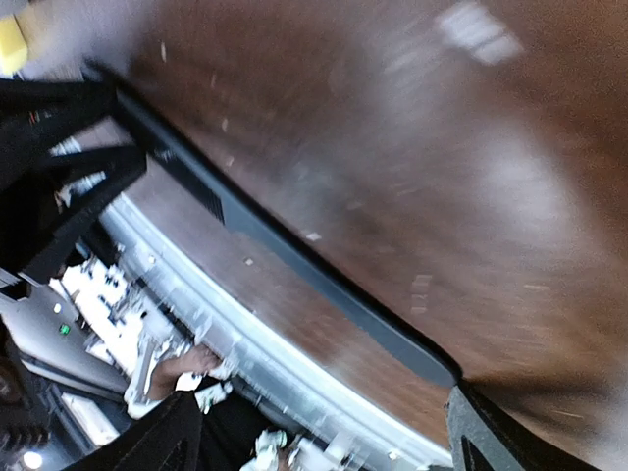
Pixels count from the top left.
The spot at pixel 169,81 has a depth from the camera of 3.2 inches.
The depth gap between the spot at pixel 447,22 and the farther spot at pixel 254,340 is 8.2 inches.
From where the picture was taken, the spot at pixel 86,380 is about 129.3 inches away.
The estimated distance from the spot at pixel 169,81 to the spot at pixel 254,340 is 8.0 inches.
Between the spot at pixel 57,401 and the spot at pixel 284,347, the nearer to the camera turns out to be the spot at pixel 284,347.
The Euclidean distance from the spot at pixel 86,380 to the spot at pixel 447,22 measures 190.0 inches.
